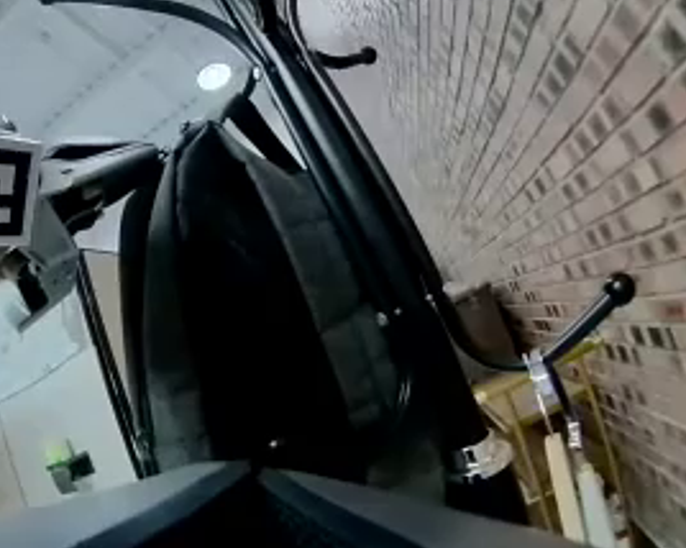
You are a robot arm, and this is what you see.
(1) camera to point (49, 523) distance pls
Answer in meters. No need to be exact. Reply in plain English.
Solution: The camera is separated from point (49, 523) by 0.06m.
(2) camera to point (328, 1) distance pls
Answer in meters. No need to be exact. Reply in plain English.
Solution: The camera is separated from point (328, 1) by 1.82m.
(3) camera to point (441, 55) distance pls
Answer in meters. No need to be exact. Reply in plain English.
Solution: The camera is separated from point (441, 55) by 1.08m.
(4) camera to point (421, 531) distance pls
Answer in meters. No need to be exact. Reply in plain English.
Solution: The camera is separated from point (421, 531) by 0.07m.
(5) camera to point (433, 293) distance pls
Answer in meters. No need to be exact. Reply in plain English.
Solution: The camera is separated from point (433, 293) by 0.28m.
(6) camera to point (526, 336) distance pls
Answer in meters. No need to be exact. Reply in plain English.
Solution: The camera is separated from point (526, 336) by 1.71m.
